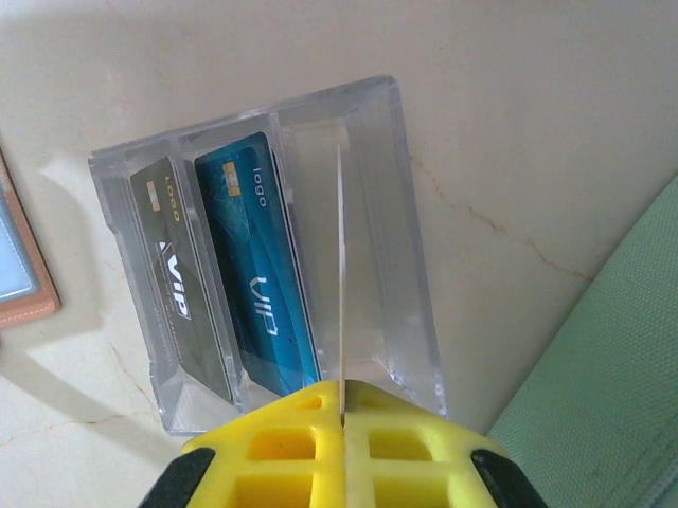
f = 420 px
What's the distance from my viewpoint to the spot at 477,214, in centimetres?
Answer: 17.0 cm
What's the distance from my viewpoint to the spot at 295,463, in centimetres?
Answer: 5.9 cm
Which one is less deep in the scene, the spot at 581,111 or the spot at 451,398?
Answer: The spot at 581,111
